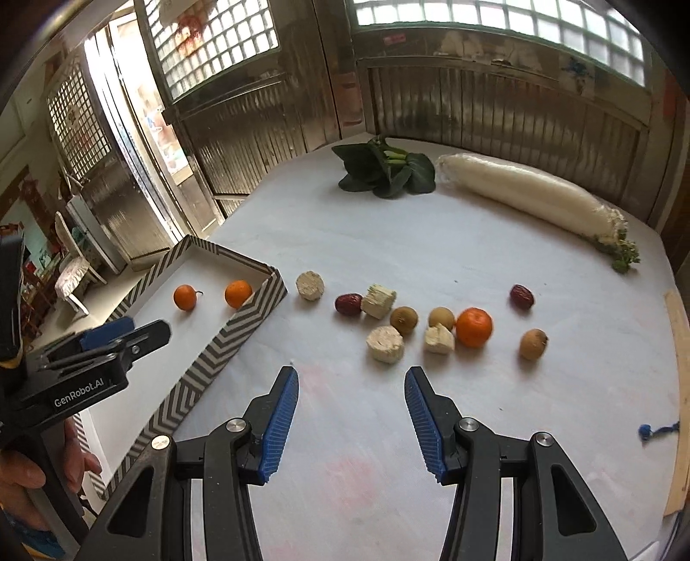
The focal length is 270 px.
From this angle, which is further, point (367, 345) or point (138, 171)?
point (138, 171)

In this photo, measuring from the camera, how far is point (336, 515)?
0.15 metres

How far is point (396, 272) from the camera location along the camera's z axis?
280 mm

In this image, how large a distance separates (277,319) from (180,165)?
2013 mm

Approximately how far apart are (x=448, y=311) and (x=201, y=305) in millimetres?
285

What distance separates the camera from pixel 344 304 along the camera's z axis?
0.25 metres

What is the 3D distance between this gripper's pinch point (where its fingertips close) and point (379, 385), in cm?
8.9

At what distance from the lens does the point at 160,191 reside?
141.3 centimetres

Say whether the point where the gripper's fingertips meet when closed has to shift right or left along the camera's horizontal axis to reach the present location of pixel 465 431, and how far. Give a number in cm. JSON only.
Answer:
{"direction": "right", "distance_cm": 3.5}

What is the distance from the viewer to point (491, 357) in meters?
0.20

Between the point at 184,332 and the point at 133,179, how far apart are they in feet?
5.80

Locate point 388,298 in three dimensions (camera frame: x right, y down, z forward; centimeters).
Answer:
(3.6, -0.6, 22.9)

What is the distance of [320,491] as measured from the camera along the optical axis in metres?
0.16

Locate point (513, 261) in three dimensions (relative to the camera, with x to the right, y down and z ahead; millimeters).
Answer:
(193, -52, 262)

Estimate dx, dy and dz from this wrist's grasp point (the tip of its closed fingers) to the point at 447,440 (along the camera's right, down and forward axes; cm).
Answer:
(2.9, 0.4, -6.1)

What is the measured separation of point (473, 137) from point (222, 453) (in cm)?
61.8

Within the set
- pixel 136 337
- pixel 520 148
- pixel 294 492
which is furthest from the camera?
pixel 520 148

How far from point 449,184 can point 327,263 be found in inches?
9.36

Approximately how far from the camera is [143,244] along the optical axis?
1712 millimetres

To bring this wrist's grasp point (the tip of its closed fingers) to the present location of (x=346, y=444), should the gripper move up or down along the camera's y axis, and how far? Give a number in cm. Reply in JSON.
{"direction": "down", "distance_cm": 6.9}

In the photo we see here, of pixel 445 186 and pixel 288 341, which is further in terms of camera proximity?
pixel 445 186

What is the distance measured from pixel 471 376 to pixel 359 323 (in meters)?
0.11

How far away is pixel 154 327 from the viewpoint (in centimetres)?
14.8

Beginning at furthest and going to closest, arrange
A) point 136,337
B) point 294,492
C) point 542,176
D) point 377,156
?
1. point 377,156
2. point 542,176
3. point 294,492
4. point 136,337

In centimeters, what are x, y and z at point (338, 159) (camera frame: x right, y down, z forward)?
(-1.7, -30.5, 49.8)

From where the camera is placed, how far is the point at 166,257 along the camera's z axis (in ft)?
1.16

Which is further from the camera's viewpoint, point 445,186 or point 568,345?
point 445,186
